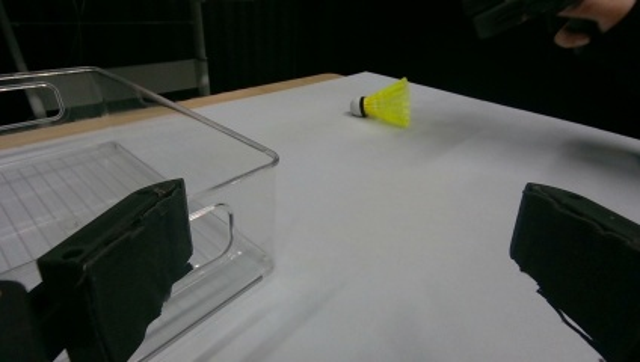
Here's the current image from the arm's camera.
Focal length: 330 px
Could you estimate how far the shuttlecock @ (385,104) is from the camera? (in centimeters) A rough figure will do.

45 centimeters

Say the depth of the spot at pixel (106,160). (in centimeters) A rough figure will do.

31 centimeters

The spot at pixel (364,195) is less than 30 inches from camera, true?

Yep

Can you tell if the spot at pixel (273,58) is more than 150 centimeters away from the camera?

Yep

